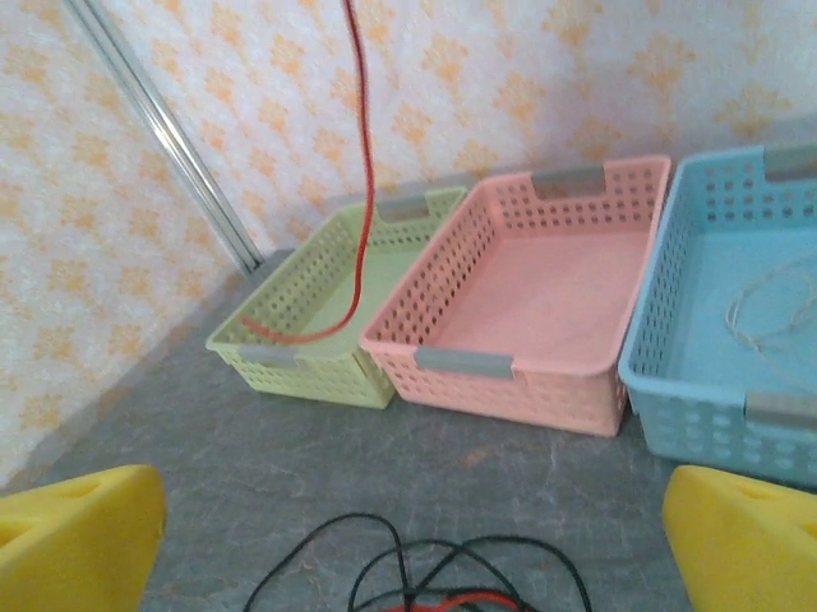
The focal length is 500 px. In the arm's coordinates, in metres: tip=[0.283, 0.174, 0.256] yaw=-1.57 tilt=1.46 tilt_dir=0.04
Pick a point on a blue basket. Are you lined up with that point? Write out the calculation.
Blue basket: at (719, 404)
Going straight down, the gripper lands: below the picture
Error right in the picture ~ 0.109 m
Error up in the picture ~ 0.129 m
Picture right, in the arm's axes = (cos(yaw), sin(yaw)) = (cos(-1.57), sin(-1.57)) = (0.001, -1.000)
Picture up, in the arm's axes = (-sin(yaw), cos(yaw)) = (1.000, 0.001)
Move = error right * picture right + error up * picture up = 0.109 * (0.001, -1.000) + 0.129 * (1.000, 0.001) = (0.129, -0.109) m
Goal = tip + move = (0.283, 0.174) + (0.129, -0.109) = (0.412, 0.065) m
Distance to move = sqrt(0.129**2 + (-0.109)**2) = 0.169 m
Lined up (within 0.02 m)? 0.169 >= 0.02, so no
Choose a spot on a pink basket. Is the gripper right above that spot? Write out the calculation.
Pink basket: at (503, 325)
Going straight down, the gripper lands: below the picture
Error right in the picture ~ 0.005 m
Error up in the picture ~ 0.346 m
Picture right, in the arm's axes = (cos(yaw), sin(yaw)) = (cos(-1.57), sin(-1.57)) = (0.001, -1.000)
Picture up, in the arm's axes = (-sin(yaw), cos(yaw)) = (1.000, 0.001)
Move = error right * picture right + error up * picture up = 0.005 * (0.001, -1.000) + 0.346 * (1.000, 0.001) = (0.346, -0.005) m
Goal = tip + move = (0.283, 0.174) + (0.346, -0.005) = (0.629, 0.169) m
Distance to move = sqrt(0.346**2 + (-0.005)**2) = 0.346 m
Lined up (within 0.02 m)? 0.346 >= 0.02, so no
